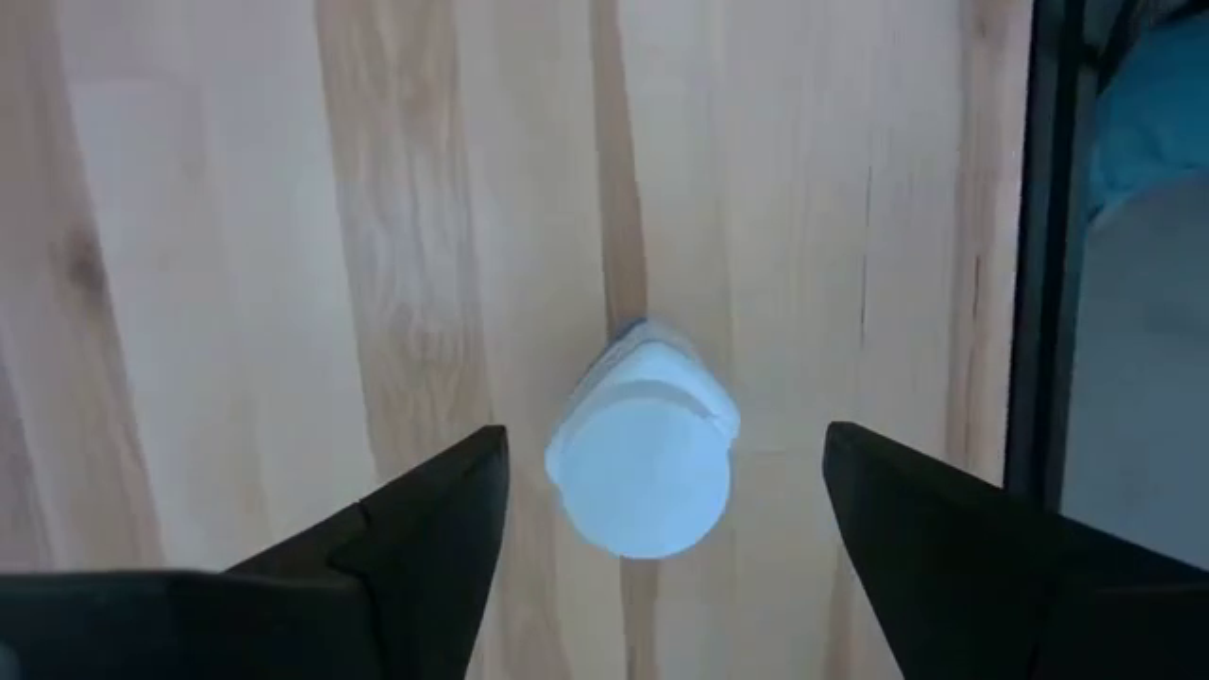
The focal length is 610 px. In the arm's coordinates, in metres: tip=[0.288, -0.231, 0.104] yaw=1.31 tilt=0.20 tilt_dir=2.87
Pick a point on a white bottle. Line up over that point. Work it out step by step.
White bottle: pixel (648, 427)
Spot straight below the gripper: (657, 417)
Error right in the image ≈ -0.001 m
Error up in the image ≈ -0.002 m
Image right, in the arm's axes = (cos(yaw), sin(yaw)) = (cos(1.31), sin(1.31)) = (0.258, 0.966)
Image up, in the arm's axes = (-sin(yaw), cos(yaw)) = (-0.966, 0.258)
Move = error right · image right + error up · image up = -0.001 · (0.258, 0.966) + (-0.002) · (-0.966, 0.258) = (0.002, -0.001) m
New position = tip + move = (0.288, -0.231) + (0.002, -0.001) = (0.290, -0.232) m
Distance to move = √(0.002² + (-0.001)²) = 0.002 m
Lined up to begin with (within 0.02 m)? 0.002 < 0.02, so yes
